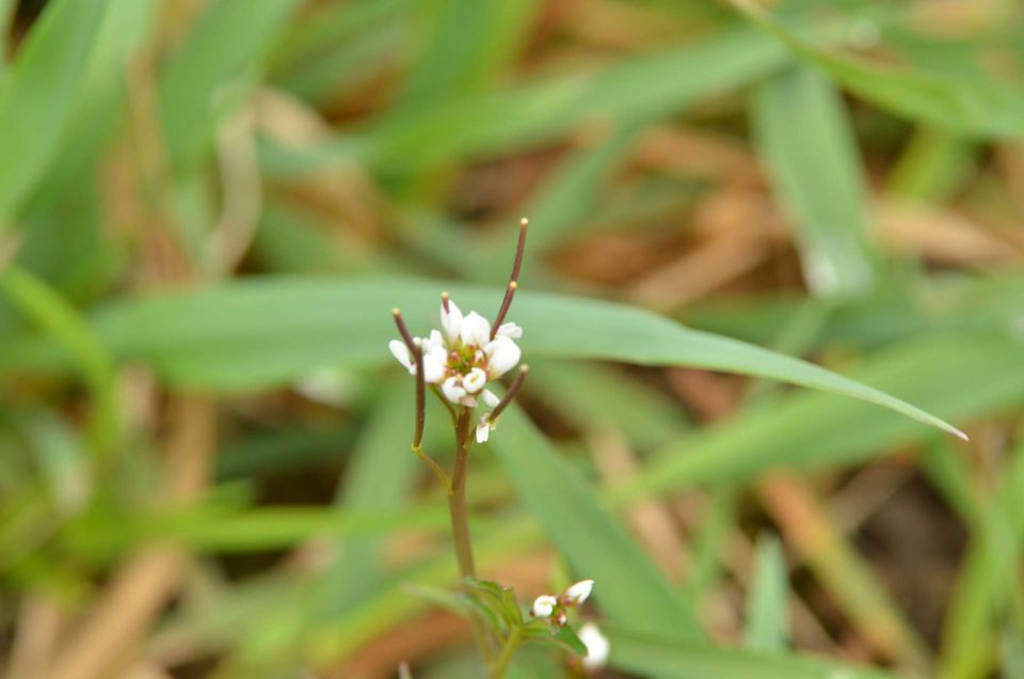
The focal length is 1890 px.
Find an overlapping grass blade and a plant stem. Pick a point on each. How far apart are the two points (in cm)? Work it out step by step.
Overlapping grass blade: at (590, 533), depth ≈ 17.1 cm
Plant stem: at (463, 523), depth ≈ 14.4 cm
Offset in the image plane ≈ 1.1 cm
Depth offset = 17.1 - 14.4 = 2.7 cm
Distance = √(offset in the image plane² + depth offset²) = √(1.1² + 2.7²) = 2.9 cm
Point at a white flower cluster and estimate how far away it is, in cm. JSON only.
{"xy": [464, 359], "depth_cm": 13.6}
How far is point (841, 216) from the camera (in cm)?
22.9
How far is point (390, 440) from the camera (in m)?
0.222
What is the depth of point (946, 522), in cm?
23.7
